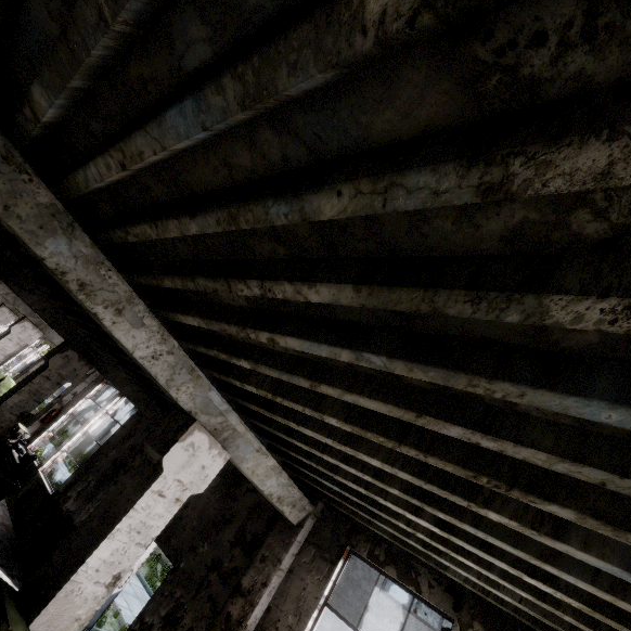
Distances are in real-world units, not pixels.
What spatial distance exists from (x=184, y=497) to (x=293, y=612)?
9.27 ft

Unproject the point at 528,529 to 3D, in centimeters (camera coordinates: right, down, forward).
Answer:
(149, 150, 250)

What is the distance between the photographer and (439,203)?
121cm

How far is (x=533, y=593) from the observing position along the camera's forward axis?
3.38m

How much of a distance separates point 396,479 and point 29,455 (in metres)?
10.5

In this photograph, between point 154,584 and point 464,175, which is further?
point 154,584

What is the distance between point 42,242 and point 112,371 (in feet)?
23.1

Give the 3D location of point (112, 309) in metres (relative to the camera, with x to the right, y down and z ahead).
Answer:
(-2.08, -0.06, 3.51)

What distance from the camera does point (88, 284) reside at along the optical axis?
10.9 feet

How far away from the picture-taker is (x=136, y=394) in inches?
379

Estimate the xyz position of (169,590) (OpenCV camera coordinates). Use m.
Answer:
(-2.64, 4.96, 6.36)

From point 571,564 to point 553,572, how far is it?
0.20 m

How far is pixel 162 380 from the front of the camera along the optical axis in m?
4.03

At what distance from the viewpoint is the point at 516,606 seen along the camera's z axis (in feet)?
13.5

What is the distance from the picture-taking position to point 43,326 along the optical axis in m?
12.7

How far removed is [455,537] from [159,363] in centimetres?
359

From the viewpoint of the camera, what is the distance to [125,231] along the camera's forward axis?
3.03 meters

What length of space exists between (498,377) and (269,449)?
16.2 feet

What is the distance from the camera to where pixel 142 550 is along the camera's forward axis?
3956mm

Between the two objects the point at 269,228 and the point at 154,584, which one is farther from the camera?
the point at 154,584

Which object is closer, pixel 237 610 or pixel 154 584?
pixel 237 610

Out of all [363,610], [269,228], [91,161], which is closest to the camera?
[269,228]

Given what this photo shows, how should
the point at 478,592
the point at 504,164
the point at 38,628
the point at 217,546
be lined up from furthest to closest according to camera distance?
the point at 217,546 → the point at 478,592 → the point at 38,628 → the point at 504,164
